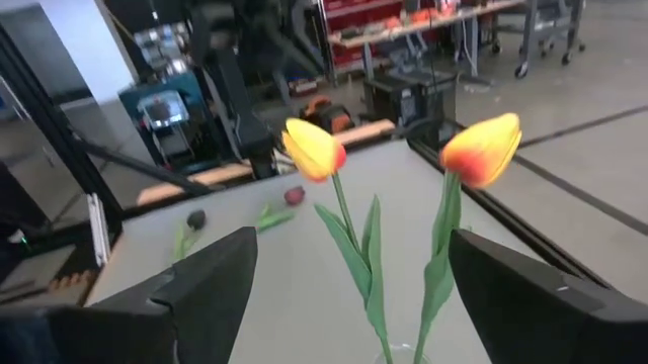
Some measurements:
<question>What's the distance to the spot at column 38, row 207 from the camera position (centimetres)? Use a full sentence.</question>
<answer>The camera sees the spot at column 38, row 207 at a depth of 263.5 cm.</answer>
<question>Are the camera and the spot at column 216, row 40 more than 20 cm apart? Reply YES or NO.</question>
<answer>YES</answer>
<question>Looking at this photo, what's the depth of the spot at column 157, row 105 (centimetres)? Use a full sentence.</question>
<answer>The z-distance from the camera to the spot at column 157, row 105 is 243.1 cm.</answer>
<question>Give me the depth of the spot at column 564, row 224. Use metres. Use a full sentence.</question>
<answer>The z-distance from the camera to the spot at column 564, row 224 is 1.586 m.</answer>
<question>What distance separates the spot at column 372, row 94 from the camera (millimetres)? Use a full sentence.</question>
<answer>The spot at column 372, row 94 appears at a camera distance of 2549 mm.</answer>
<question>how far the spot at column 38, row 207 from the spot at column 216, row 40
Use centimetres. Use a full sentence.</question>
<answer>In the real scene, the spot at column 38, row 207 and the spot at column 216, row 40 are separated by 325.5 cm, point to point.</answer>
